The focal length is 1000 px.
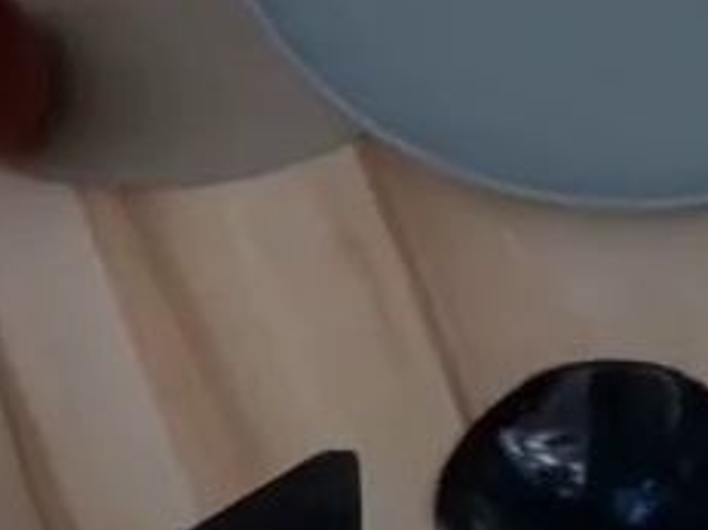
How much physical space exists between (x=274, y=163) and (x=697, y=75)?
131 mm

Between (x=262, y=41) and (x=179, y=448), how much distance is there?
0.131 metres

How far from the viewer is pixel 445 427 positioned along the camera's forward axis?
0.976 feet

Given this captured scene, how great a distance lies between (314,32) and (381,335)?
93mm

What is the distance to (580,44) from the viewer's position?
0.283 m

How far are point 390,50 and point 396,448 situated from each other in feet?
0.390

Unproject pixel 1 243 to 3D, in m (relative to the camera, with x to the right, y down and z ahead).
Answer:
(-0.114, -0.006, 0.353)

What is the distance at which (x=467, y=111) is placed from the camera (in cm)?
28.9

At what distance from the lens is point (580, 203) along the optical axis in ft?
0.888

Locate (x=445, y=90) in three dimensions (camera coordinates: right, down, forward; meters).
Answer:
(0.027, -0.050, 0.292)

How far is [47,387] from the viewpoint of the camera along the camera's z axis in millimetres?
344

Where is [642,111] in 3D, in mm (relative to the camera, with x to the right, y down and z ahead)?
(81, -43, 273)

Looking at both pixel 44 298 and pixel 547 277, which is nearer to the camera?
pixel 547 277

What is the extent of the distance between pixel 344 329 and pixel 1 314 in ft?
0.392

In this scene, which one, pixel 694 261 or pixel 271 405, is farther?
pixel 271 405

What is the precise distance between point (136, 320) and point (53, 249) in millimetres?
37

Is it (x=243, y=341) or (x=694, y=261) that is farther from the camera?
(x=243, y=341)

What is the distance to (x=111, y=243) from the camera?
1.112ft

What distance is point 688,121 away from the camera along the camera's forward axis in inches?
10.54

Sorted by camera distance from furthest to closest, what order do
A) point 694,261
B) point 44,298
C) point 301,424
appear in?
point 44,298
point 301,424
point 694,261

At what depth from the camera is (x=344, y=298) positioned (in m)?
0.311

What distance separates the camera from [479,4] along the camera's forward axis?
0.295 meters

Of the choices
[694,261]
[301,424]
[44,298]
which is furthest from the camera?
[44,298]
